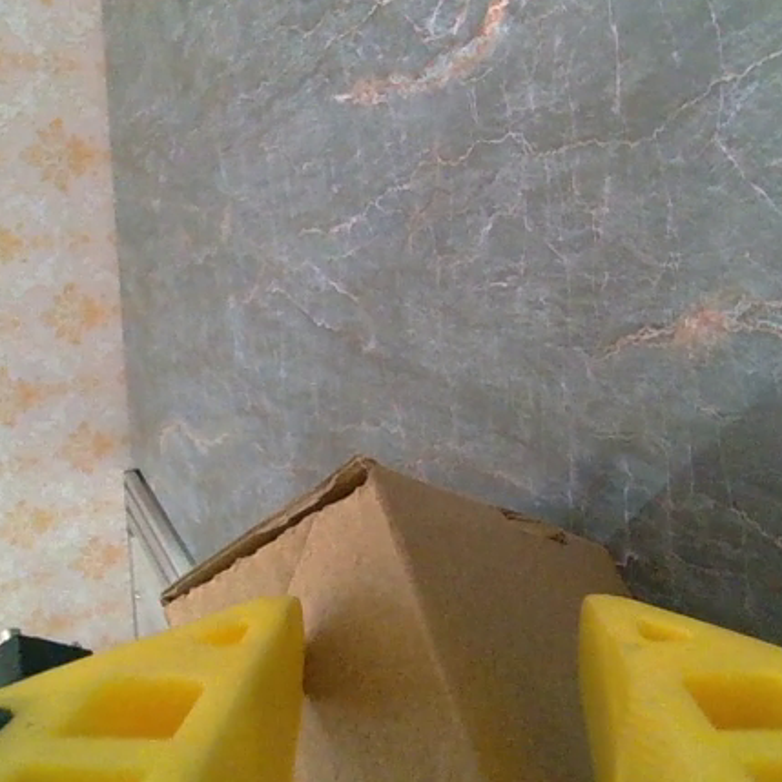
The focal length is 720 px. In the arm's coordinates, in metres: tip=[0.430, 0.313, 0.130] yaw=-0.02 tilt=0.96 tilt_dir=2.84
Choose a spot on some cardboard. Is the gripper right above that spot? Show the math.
Cardboard: at (440, 595)
Going straight down, the gripper lands at: (444, 628)
Gap right in the image ≈ 0.001 m
Gap up in the image ≈ 0.005 m
Image right, in the arm's axes = (cos(yaw), sin(yaw)) = (cos(-0.02), sin(-0.02)) = (1.000, -0.020)
Image up, in the arm's axes = (-sin(yaw), cos(yaw)) = (0.020, 1.000)
Move = gap right · image right + gap up · image up = 0.001 · (1.000, -0.020) + 0.005 · (0.020, 1.000) = (0.001, 0.005) m
New position = tip + move = (0.430, 0.313) + (0.001, 0.005) = (0.431, 0.318) m
Length of the move = √(0.001² + 0.005²) = 0.005 m
Lined up (within 0.02 m)? 0.005 < 0.02, so yes
